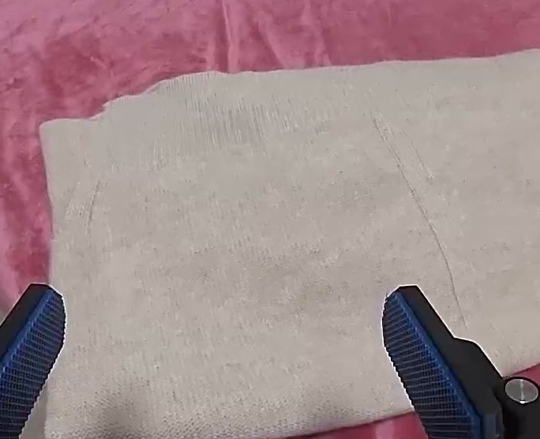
The distance from the camera to the spot at (219, 399) is 0.22 metres.
Between the spot at (178, 10) and the spot at (106, 221), the greater distance from the camera belongs to the spot at (178, 10).
The spot at (301, 275) appears at a camera distance of 0.27 metres.
distance from the spot at (301, 275) to the spot at (524, 410) is roughly 0.20 metres
The distance between the lens and the spot at (524, 410) is 0.07 metres.
The spot at (200, 329) sits 0.24 metres from the camera.
